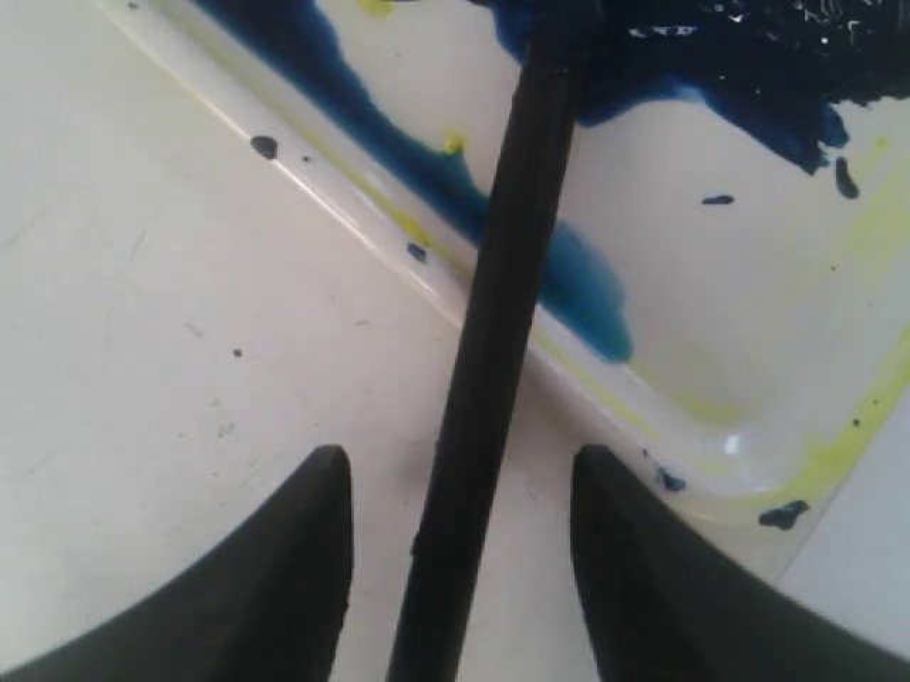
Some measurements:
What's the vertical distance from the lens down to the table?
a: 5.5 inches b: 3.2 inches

a

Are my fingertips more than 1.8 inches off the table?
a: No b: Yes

a

